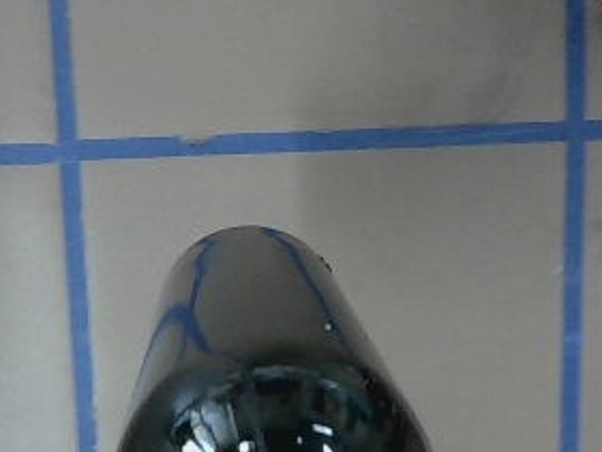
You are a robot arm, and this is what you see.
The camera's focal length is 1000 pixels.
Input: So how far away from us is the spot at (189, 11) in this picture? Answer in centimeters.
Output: 47.3
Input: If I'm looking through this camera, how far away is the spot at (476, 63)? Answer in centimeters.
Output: 48.8
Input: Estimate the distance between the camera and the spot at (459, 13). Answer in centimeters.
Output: 48.5
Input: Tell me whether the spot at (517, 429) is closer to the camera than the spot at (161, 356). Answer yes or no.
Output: no
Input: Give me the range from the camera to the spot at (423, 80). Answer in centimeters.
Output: 48.7
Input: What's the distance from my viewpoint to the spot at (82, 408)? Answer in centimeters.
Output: 49.3
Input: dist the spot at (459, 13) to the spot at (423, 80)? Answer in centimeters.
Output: 3.5
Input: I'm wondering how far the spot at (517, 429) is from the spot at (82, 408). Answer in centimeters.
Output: 22.1
